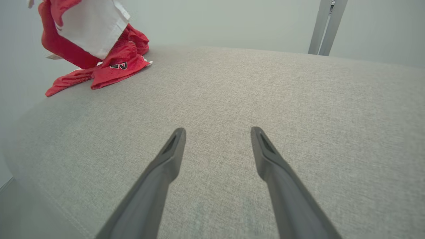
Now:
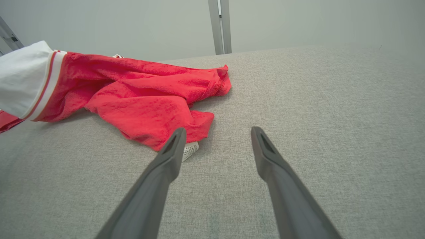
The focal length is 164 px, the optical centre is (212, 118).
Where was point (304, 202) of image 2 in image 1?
on the gripper
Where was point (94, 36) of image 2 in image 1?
[184, 8]
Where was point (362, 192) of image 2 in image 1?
out of view
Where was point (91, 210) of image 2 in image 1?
[179, 223]
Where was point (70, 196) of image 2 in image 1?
hidden
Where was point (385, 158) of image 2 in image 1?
out of view
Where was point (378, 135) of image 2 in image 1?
out of view
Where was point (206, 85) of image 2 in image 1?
moved
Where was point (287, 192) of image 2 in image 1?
on the gripper
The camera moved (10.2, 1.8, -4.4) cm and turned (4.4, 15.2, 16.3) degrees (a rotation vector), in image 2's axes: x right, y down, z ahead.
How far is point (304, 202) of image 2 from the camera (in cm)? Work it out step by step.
Same point in image 1: it moves with the camera, so can't triangulate
Estimated depth ≈ 6.1 cm
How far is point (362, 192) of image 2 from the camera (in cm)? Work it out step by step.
Same point in image 1: out of view, so can't triangulate
Estimated depth ≈ 15.8 cm
